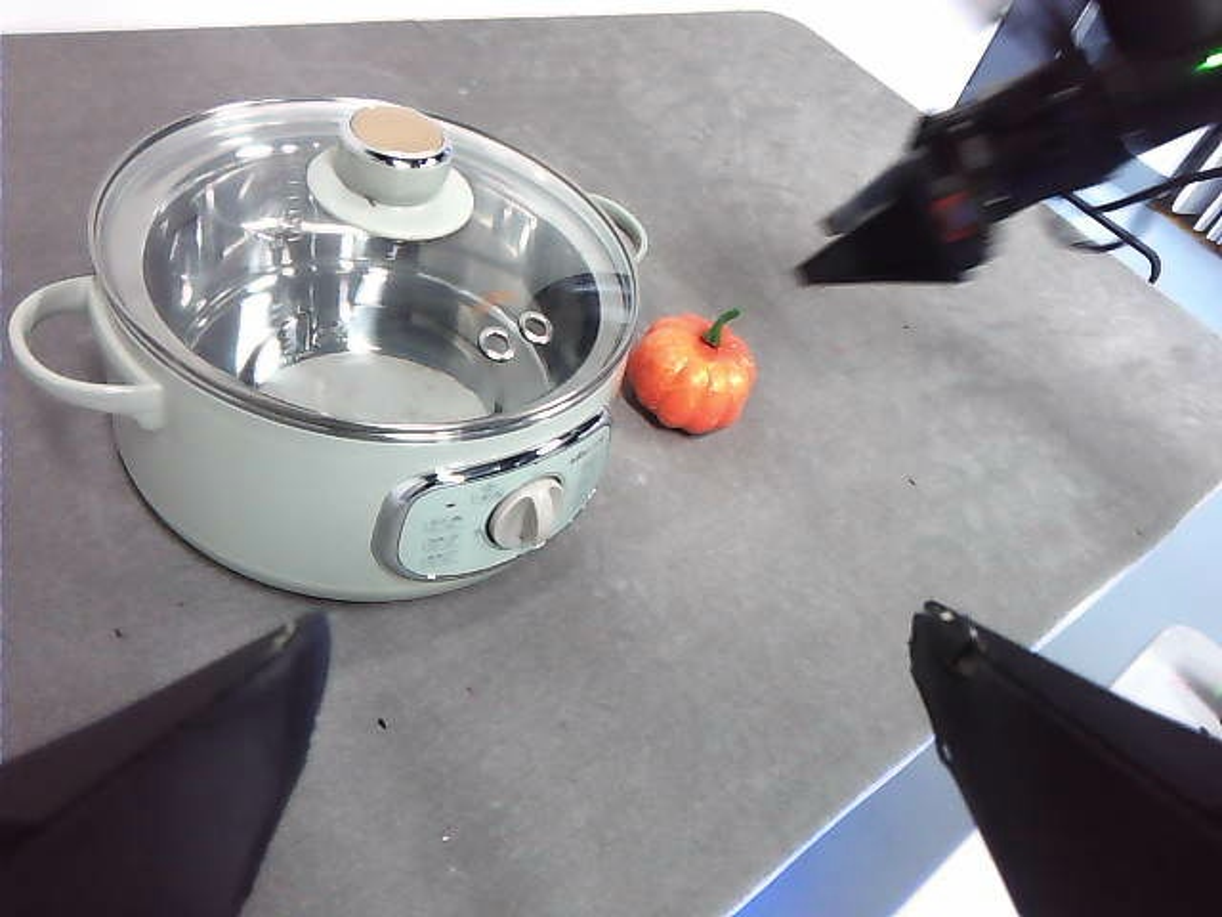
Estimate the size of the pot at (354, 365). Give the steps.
Actual size ≈ 24.2 cm
Opposite edges: (90, 217), (601, 472)
Size in the image = √((601 - 90)² + (472 - 217)²) = 571 px
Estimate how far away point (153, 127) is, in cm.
63.5
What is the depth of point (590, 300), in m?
0.452
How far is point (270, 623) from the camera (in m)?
0.416
